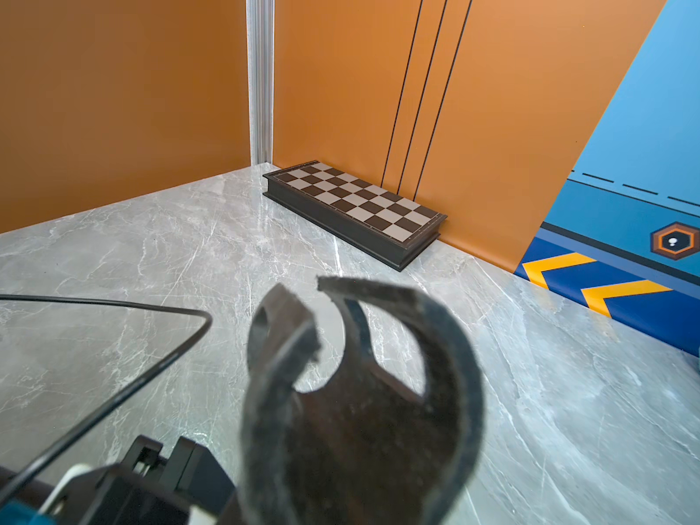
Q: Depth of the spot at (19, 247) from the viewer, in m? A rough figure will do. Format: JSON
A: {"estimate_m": 0.35}
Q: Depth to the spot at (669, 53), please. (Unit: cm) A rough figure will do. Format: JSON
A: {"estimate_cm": 35}
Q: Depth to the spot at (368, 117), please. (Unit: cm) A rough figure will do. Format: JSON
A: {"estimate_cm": 57}
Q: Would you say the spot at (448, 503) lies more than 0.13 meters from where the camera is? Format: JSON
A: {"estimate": false}
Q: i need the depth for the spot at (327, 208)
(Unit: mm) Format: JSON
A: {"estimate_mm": 494}
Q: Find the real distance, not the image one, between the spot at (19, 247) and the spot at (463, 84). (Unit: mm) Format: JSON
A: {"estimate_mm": 660}
